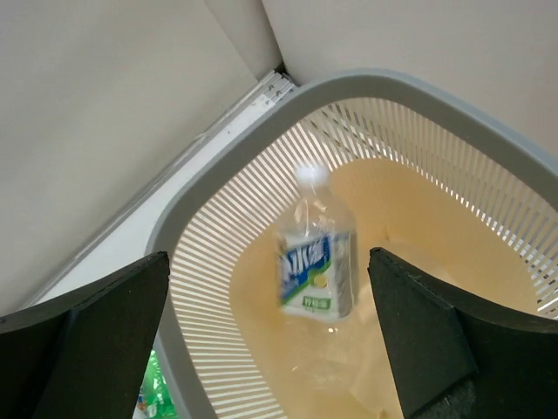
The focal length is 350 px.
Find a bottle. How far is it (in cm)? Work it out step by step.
Position in the image: (316, 229)
Endpoints: (312, 165), (322, 390)
Size in pixels = sqrt((322 - 312)^2 + (390 - 165)^2) = 225 px
True size: about 23.0 cm
Distance = focal length * true size / size in pixels = 350 * 23.0 / 225 = 35.8 cm
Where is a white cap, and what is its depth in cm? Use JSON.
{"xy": [315, 176], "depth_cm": 33.3}
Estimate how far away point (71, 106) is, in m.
0.596
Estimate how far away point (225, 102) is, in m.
0.764
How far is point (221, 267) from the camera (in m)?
0.327
